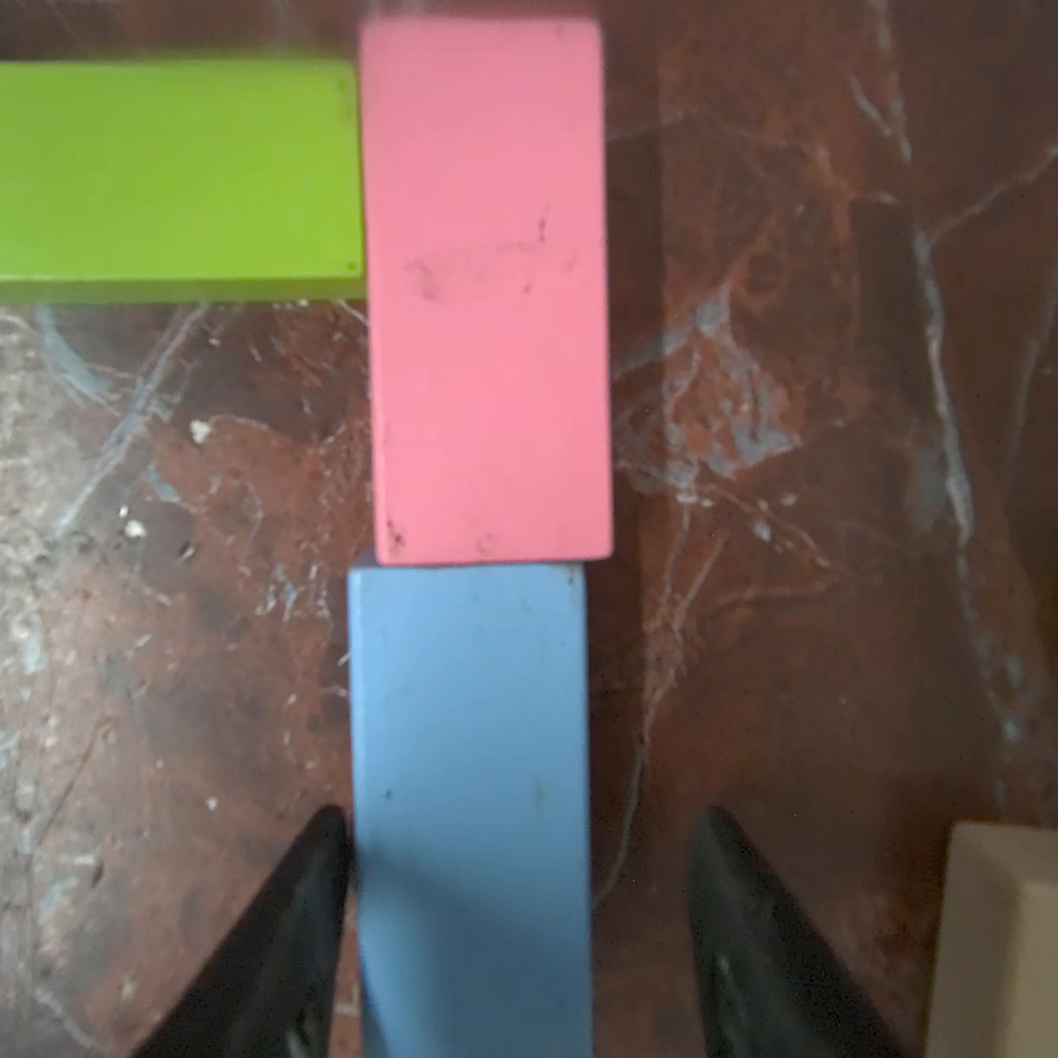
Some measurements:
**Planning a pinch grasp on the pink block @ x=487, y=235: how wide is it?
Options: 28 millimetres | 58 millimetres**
28 millimetres

